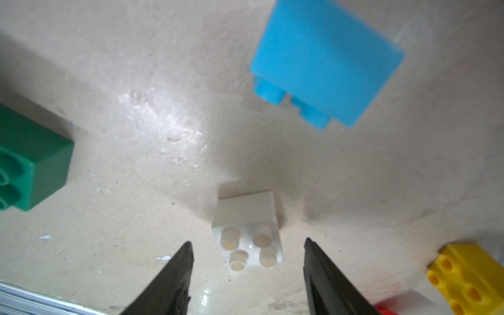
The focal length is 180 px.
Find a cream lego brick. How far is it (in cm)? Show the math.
Location: (244, 224)
Edges: (215, 238), (278, 227)
Size in the image = √((278 − 215)² + (238 − 227)²) = 64 px
Real size ≈ 3.2 cm
Distance = focal length × real size / size in the image = 180 × 3.2 / 64 = 9.0 cm
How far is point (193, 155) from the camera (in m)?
0.090
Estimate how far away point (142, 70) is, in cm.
7.3
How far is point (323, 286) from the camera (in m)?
0.077
